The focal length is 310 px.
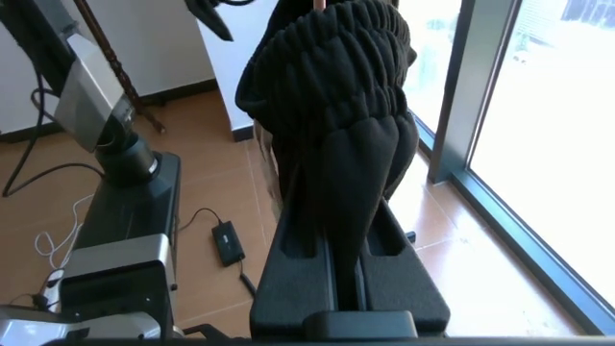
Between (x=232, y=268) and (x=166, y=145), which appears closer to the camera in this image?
(x=232, y=268)

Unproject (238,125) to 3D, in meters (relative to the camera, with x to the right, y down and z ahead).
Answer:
(-0.461, -0.337, 2.130)

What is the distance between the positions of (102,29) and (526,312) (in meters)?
2.986

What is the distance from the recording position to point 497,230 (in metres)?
1.273

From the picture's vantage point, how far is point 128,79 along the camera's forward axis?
7.644 ft

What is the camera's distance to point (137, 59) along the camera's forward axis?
247.4 centimetres

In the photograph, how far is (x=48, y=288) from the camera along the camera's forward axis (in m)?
1.439

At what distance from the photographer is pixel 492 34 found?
3.728 feet

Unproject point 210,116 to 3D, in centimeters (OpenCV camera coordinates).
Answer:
(-75.6, -46.0, 246.4)

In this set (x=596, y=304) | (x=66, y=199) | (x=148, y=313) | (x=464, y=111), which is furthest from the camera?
(x=66, y=199)

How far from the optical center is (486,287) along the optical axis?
1113 millimetres

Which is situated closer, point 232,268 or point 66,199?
point 232,268

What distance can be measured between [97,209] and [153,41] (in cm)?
235.0

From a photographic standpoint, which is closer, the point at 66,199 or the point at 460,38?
the point at 460,38

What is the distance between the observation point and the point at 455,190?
146.1 cm

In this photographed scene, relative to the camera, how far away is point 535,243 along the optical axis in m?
1.170

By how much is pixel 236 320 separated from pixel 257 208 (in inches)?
23.59

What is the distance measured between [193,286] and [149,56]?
78.72 inches

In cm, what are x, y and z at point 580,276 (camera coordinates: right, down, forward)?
(94.9, 35.1, 106.0)

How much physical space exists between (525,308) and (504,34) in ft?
3.224

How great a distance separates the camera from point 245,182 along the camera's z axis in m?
1.838

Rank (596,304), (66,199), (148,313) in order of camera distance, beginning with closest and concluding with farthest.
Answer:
(148,313), (596,304), (66,199)

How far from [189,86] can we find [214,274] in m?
1.930
